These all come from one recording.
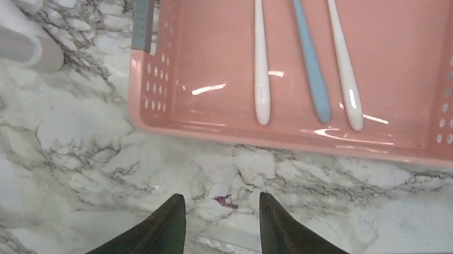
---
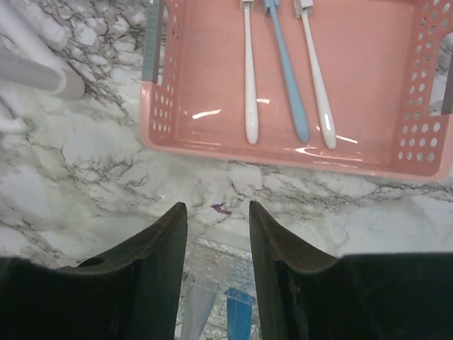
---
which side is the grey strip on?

Left.

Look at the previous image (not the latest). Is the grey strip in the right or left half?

Left.

